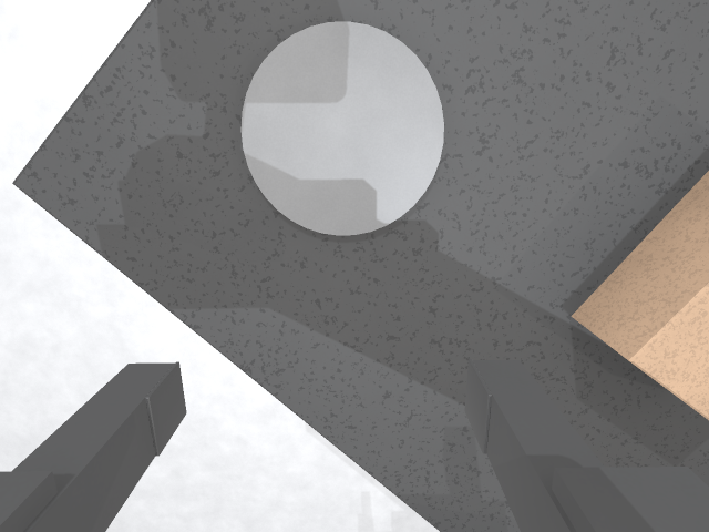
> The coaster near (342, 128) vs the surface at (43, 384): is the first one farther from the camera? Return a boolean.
false
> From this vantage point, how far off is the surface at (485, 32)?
15.9 cm
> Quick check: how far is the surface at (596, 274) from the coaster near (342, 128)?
13.8 cm
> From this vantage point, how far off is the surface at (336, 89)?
16.1 cm
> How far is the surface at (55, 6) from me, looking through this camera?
69.3 cm
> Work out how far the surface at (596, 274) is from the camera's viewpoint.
19.0 cm
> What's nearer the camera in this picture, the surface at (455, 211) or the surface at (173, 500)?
the surface at (455, 211)
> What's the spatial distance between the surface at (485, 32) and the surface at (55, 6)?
86.3 cm
